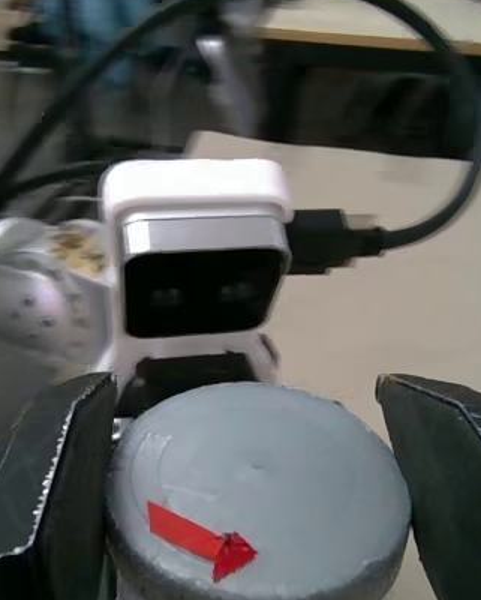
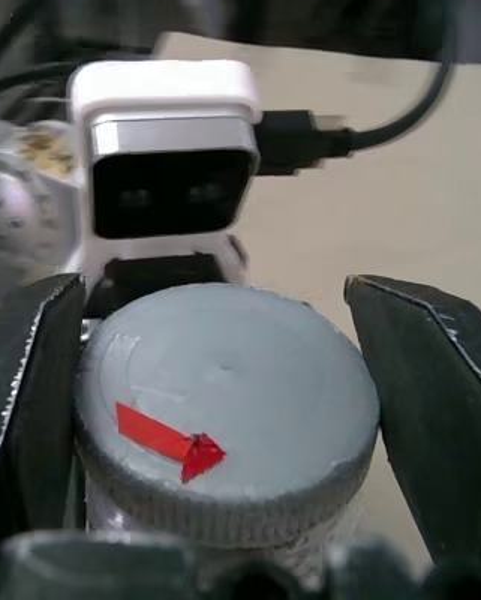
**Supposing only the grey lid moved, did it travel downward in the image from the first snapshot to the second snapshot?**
no

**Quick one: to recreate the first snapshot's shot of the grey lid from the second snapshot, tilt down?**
no

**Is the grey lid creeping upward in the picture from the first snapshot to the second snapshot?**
yes

